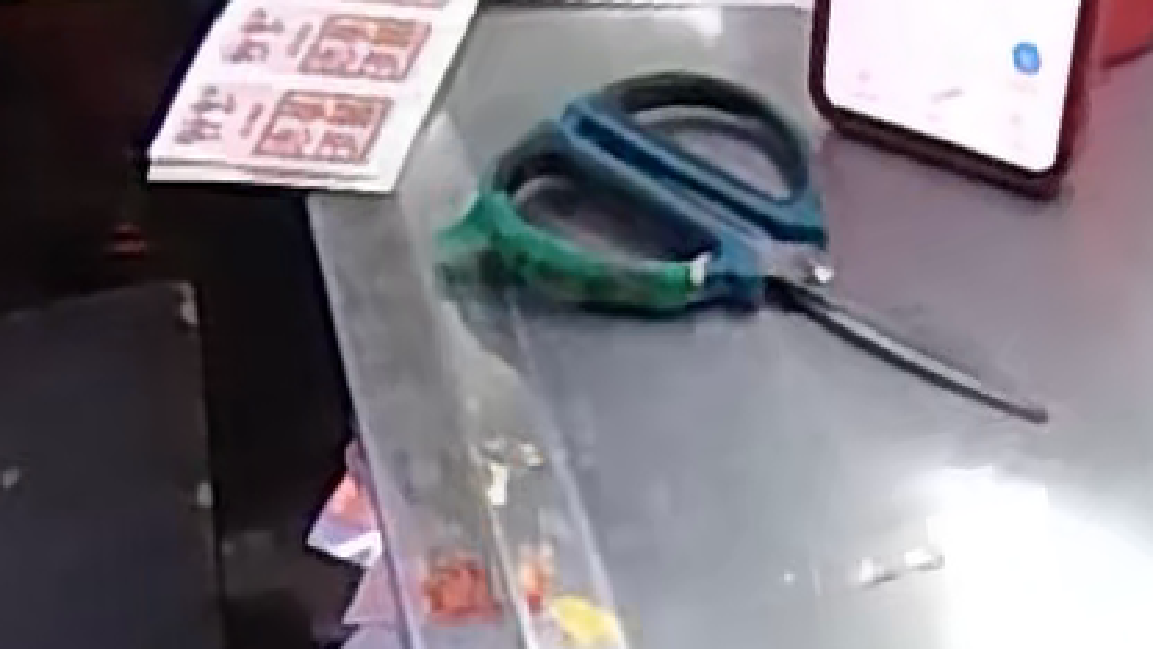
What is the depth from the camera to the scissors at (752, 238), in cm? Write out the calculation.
Opposite edges: (442, 265), (1046, 410)
Real size across the line of sight: about 16.2 cm
Size in pixels = sqrt((1046 - 442)^2 + (410 - 265)^2) = 621 px
Focal length: about 2010 px
Depth = focal length * real size / size in pixels = 2010 * 16.2 / 621 = 52.4 cm
